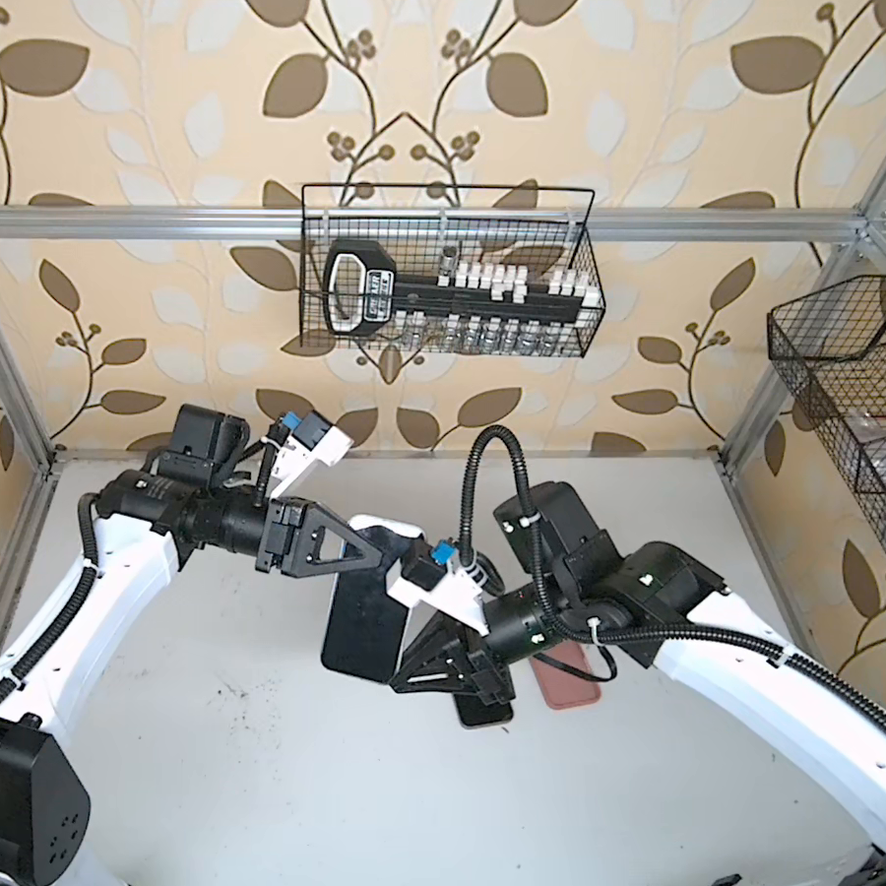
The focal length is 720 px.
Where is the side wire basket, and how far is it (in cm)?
(882, 371), 87.9 cm
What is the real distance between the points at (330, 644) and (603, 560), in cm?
24.8
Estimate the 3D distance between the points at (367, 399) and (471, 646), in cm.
66.0
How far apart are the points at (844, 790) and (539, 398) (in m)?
0.816
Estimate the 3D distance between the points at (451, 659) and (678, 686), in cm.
17.7
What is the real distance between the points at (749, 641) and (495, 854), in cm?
55.7
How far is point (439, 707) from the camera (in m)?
0.940
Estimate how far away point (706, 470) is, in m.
1.217
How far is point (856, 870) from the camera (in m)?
0.501
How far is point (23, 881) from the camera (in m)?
0.459
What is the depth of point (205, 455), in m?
0.628
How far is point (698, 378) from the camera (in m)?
1.135
